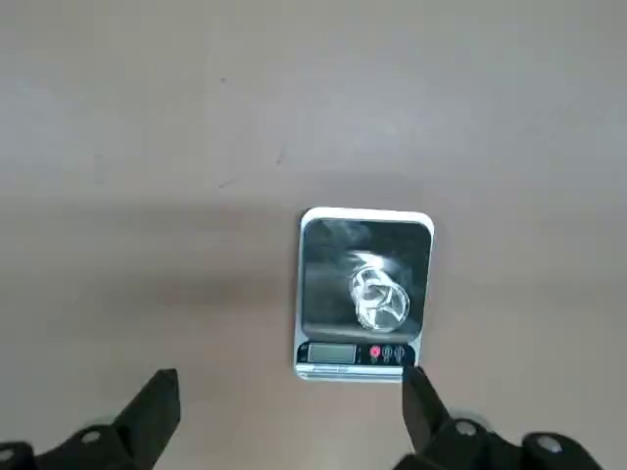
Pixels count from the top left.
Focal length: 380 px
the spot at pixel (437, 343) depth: 459 mm.
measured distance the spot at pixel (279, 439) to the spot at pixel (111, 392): 212 mm.
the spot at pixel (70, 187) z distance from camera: 405 mm.
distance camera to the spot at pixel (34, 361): 439 mm.
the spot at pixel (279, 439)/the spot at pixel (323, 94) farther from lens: The spot at pixel (279, 439).
